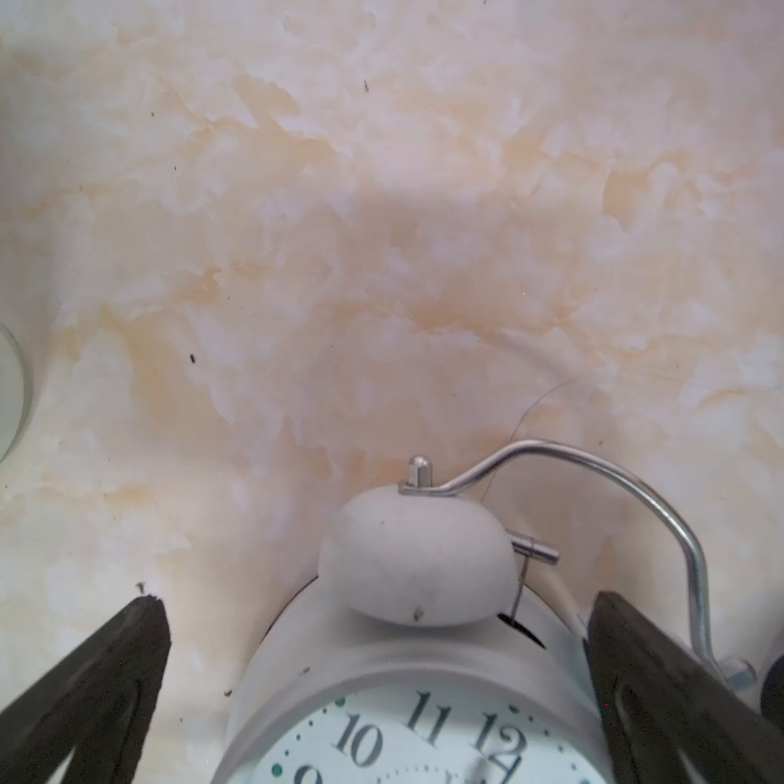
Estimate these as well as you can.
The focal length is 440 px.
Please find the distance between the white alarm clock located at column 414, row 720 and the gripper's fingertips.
18 millimeters
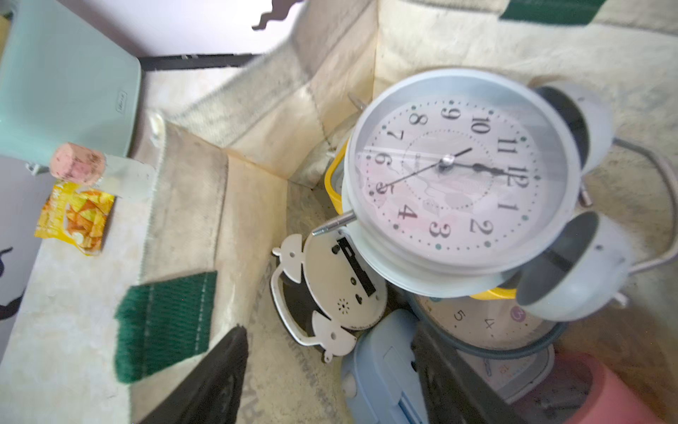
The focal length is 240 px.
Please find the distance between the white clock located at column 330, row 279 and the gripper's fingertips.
93 millimeters
